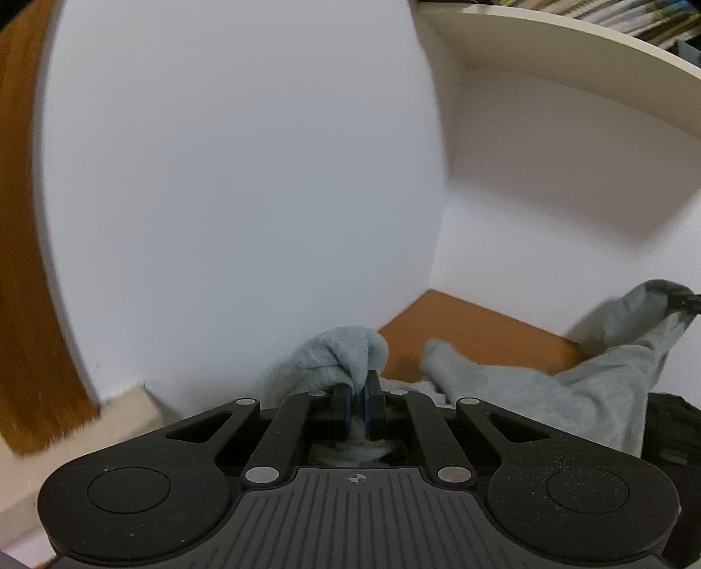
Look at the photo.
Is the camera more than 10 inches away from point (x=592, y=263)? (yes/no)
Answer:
Yes
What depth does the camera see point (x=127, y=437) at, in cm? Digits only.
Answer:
11.8
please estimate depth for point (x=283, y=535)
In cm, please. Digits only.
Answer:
4.2
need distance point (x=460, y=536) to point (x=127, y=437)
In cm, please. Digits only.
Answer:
15.2
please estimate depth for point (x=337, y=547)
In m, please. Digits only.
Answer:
0.040
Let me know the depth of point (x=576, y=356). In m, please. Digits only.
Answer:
0.487
